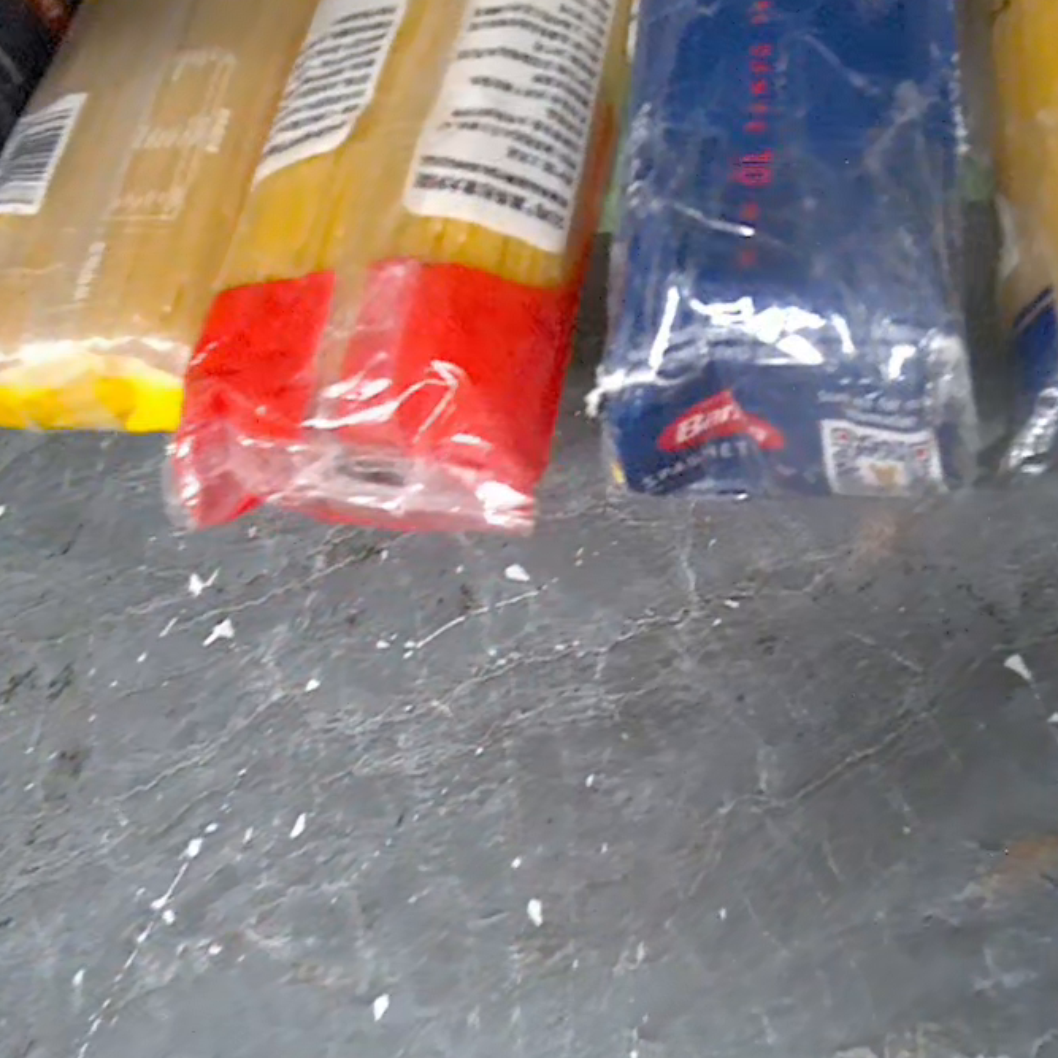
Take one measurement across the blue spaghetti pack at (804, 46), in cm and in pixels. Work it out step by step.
True size ~ 5.9 cm
Edge pixels: (638, 46), (960, 46)
Size in pixels = 960 - 638 = 322 px
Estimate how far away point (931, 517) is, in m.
0.33
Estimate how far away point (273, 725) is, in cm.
35.6
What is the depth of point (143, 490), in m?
0.42
